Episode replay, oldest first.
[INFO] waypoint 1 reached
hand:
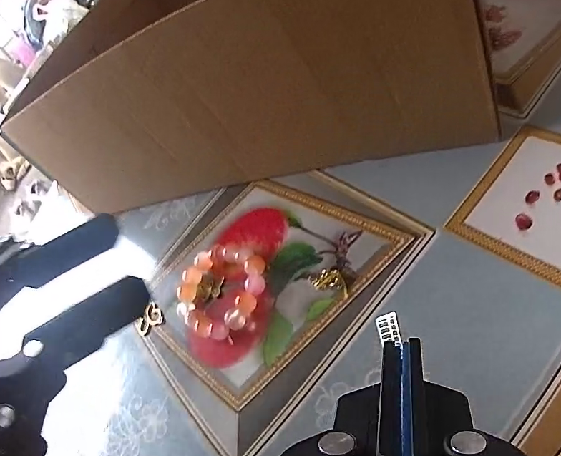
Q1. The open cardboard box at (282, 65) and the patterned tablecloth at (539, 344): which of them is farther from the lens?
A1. open cardboard box

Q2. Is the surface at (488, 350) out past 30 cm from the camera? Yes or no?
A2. No.

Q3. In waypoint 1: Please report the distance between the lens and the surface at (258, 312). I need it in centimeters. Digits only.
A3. 20

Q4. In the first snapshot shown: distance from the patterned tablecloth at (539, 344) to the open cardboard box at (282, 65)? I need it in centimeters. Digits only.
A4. 14

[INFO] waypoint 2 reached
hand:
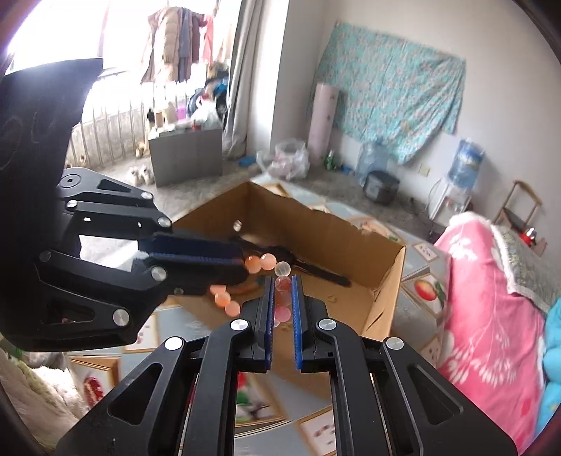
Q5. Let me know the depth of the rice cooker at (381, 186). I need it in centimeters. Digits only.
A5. 150

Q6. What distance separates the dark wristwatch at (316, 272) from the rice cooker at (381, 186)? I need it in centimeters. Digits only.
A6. 137

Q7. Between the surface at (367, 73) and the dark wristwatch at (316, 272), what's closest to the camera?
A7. dark wristwatch at (316, 272)

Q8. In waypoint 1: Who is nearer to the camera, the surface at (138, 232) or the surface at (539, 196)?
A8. surface at (539, 196)

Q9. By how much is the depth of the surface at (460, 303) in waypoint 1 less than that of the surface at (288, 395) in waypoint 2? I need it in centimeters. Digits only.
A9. 6

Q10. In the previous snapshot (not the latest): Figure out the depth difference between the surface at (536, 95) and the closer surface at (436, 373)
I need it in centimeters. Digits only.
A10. 4

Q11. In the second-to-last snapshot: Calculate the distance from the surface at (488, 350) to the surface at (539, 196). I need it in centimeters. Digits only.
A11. 7

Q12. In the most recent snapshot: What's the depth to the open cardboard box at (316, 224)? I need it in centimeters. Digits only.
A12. 38

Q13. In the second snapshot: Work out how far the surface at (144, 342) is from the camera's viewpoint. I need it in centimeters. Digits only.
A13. 23

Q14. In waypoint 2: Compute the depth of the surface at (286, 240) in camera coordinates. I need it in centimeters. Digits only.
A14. 43

